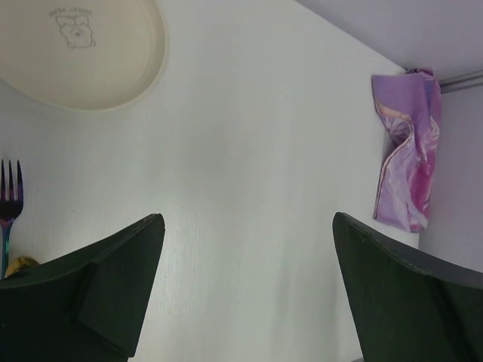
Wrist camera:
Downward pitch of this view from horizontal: 56°
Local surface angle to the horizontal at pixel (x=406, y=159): 30°
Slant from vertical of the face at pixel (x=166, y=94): 90°
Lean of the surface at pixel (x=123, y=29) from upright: 90°
